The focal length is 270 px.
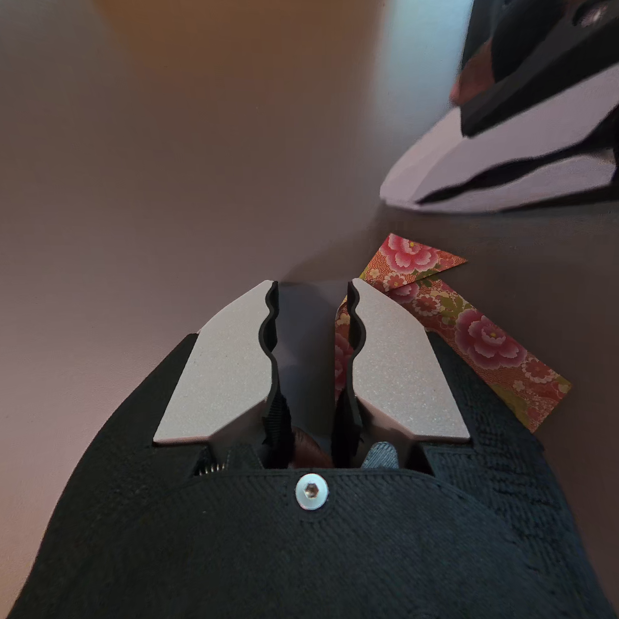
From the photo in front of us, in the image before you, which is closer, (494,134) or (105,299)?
(494,134)

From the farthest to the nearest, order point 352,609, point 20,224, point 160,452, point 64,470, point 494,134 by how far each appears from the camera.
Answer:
1. point 20,224
2. point 64,470
3. point 494,134
4. point 160,452
5. point 352,609

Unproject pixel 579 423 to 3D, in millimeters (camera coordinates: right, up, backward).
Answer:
(122, -51, -121)

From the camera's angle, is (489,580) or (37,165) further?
(37,165)

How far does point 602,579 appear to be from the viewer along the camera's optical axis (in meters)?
0.107

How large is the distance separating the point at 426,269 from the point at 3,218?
0.863 ft

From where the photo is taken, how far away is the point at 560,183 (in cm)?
11.4

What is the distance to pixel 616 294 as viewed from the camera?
0.134 meters

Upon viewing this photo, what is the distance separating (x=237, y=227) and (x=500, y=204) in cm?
14.0

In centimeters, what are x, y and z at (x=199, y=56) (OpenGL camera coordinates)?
(-8.1, 18.8, -20.1)

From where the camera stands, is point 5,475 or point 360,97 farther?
point 360,97

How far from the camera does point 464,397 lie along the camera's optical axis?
0.230 feet

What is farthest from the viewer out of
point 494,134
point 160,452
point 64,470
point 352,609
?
point 64,470

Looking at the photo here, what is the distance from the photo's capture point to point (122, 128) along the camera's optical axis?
189mm

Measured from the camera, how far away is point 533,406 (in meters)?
0.124

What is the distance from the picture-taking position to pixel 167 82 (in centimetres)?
19.7

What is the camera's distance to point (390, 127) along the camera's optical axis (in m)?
0.171

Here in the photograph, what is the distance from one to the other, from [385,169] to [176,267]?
5.45 inches

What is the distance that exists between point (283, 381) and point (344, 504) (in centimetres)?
9.2

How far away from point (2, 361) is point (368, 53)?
0.299m

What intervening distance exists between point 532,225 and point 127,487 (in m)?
0.201

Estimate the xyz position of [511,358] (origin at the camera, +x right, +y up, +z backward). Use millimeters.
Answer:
(98, -24, -130)

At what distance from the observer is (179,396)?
0.238ft
